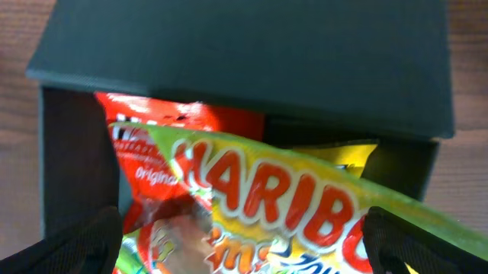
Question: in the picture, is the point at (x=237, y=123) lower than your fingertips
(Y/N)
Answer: N

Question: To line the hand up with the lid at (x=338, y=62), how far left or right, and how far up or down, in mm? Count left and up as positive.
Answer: (-47, +54)

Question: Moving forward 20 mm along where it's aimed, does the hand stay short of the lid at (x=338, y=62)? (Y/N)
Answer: Y

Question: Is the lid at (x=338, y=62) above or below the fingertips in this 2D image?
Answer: above

